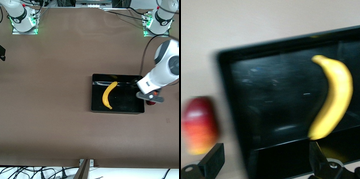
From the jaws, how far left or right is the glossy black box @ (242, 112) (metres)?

Left 0.066 metres

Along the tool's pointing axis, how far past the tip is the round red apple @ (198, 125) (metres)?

Approx. 0.100 metres

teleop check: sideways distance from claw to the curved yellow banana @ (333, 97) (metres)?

Right 0.131 metres

